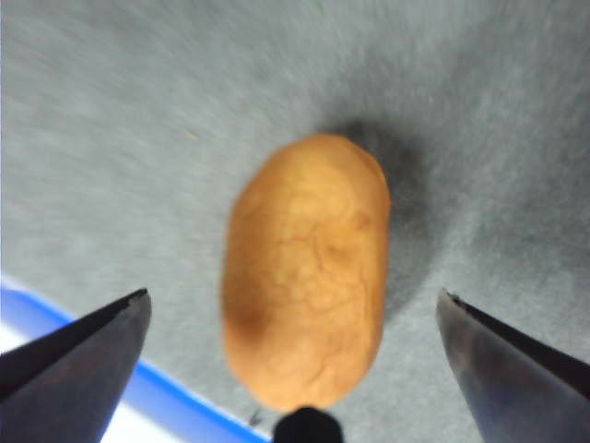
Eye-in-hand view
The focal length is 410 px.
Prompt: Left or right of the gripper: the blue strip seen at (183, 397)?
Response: left

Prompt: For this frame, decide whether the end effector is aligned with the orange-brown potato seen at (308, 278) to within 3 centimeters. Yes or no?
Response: yes

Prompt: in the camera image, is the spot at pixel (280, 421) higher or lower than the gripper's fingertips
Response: lower

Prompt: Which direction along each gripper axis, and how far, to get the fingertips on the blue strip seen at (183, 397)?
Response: 5.8 centimeters to the left, then 8.0 centimeters down, then 5.3 centimeters forward

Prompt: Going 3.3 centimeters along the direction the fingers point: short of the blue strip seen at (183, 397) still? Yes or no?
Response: yes

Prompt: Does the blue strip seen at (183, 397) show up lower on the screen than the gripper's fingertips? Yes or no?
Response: yes

